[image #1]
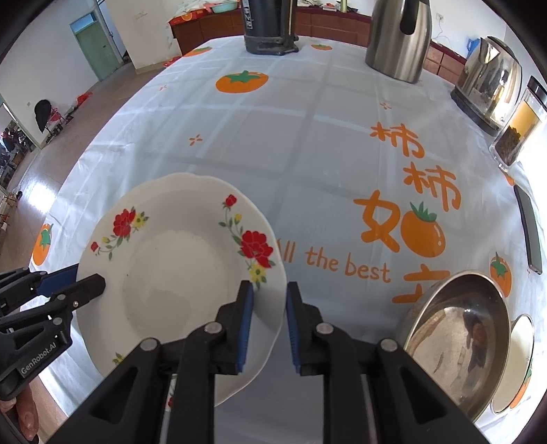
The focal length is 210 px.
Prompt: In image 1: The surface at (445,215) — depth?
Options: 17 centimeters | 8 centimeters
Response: 17 centimeters

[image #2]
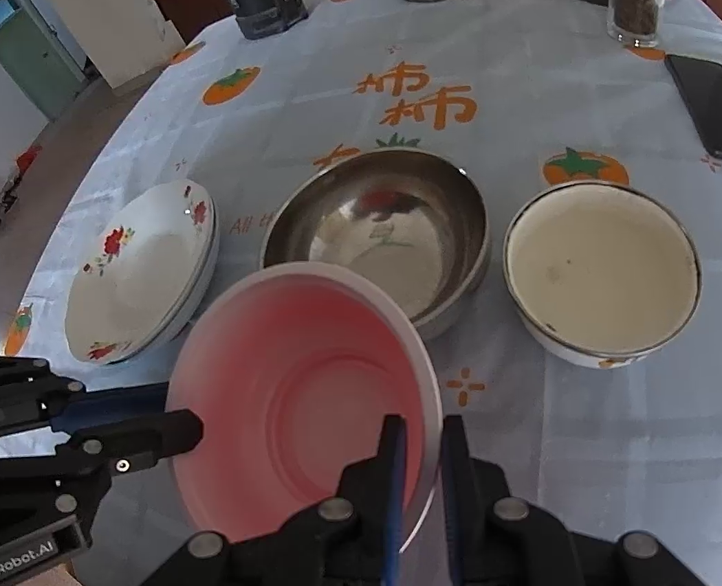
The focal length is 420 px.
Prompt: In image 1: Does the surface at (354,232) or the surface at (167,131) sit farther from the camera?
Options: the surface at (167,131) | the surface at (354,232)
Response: the surface at (167,131)

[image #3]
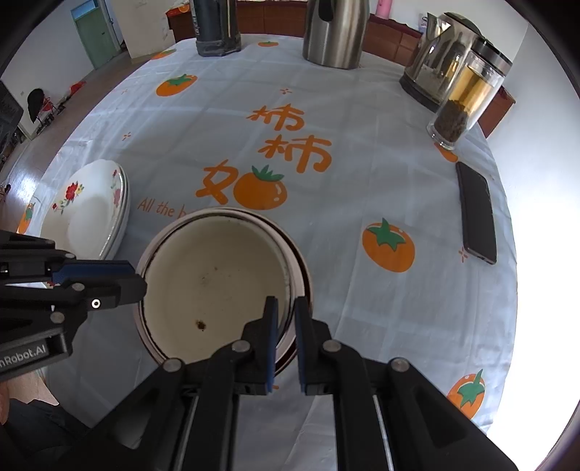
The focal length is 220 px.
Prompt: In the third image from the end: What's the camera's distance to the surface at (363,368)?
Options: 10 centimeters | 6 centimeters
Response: 6 centimeters

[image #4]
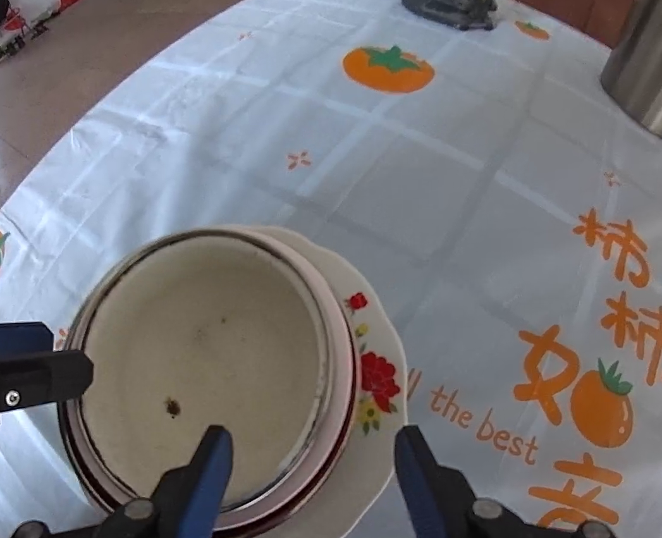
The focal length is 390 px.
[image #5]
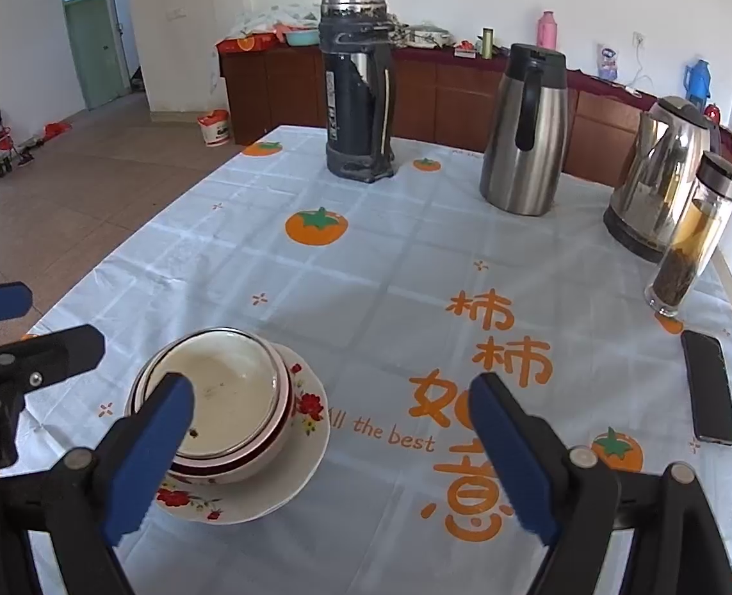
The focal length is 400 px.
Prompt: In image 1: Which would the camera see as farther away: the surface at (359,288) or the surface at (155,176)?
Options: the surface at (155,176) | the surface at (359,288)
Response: the surface at (155,176)

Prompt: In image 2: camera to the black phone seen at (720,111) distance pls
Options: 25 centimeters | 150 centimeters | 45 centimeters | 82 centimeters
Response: 25 centimeters

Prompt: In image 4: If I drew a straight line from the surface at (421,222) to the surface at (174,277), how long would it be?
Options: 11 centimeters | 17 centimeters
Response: 17 centimeters

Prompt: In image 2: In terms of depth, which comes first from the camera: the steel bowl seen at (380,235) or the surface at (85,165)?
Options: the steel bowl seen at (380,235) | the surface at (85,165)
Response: the steel bowl seen at (380,235)

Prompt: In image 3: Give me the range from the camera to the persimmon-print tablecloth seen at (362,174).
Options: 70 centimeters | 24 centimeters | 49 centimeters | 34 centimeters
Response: 24 centimeters

